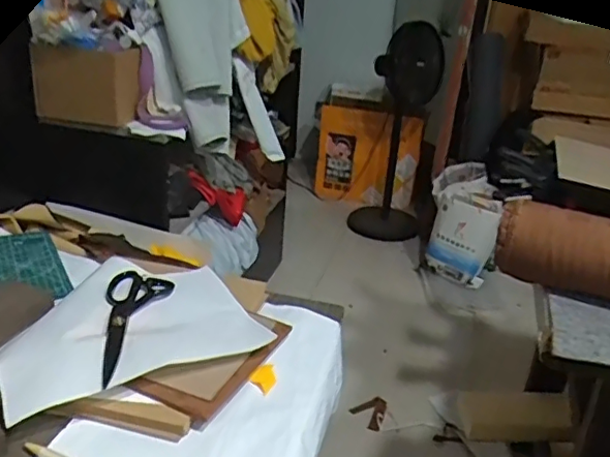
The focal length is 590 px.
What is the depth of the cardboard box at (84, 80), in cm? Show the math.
Endpoints: (32, 85), (139, 85)
True span ≈ 22.3 cm
Apparent span = 139 − 32 = 107 px
Depth = focal length × true span / apparent span = 590 × 22.3 / 107 = 123.0 cm
